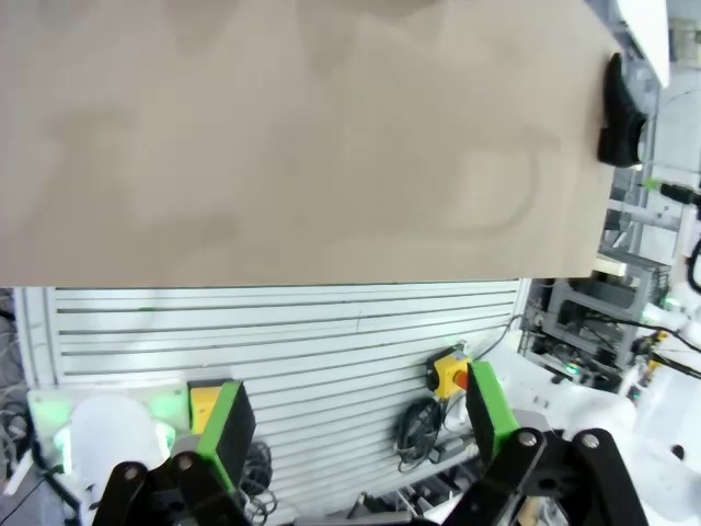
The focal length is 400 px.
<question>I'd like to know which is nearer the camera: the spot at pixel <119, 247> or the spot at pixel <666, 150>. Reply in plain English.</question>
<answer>When the spot at pixel <119, 247> and the spot at pixel <666, 150> are compared by distance to the camera, the closer is the spot at pixel <119, 247>.</answer>
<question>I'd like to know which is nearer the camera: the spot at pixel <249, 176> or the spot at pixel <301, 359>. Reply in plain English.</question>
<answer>When the spot at pixel <249, 176> and the spot at pixel <301, 359> are compared by distance to the camera, the closer is the spot at pixel <249, 176>.</answer>
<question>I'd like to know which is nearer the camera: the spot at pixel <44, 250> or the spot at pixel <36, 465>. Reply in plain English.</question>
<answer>When the spot at pixel <44, 250> and the spot at pixel <36, 465> are compared by distance to the camera, the closer is the spot at pixel <44, 250>.</answer>
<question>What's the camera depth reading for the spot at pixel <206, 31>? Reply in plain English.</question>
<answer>By my estimate, the spot at pixel <206, 31> is 0.295m from the camera.</answer>
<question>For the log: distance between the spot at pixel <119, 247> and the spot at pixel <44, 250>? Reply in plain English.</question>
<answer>Taking depth into account, the spot at pixel <119, 247> and the spot at pixel <44, 250> are 0.073m apart.</answer>
